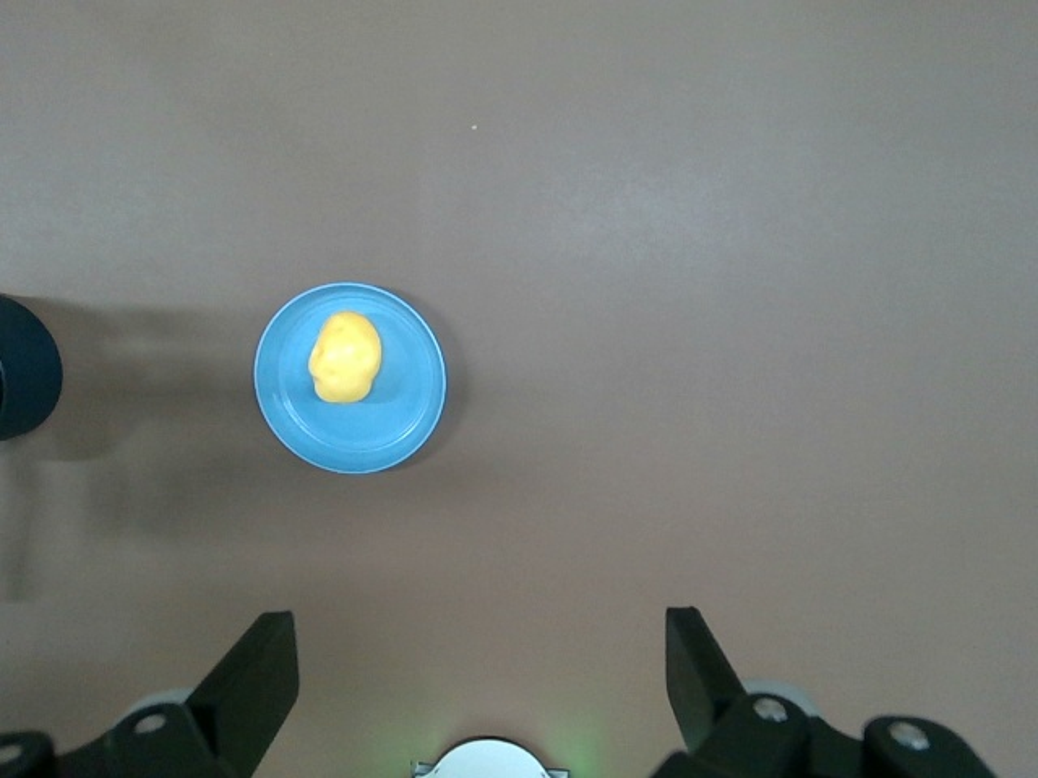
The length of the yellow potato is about 9.2 centimetres.
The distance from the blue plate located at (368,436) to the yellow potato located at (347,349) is 10.6 centimetres.
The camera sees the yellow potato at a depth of 61.2 centimetres.
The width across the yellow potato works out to 6.4 centimetres.
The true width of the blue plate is 19.7 centimetres.
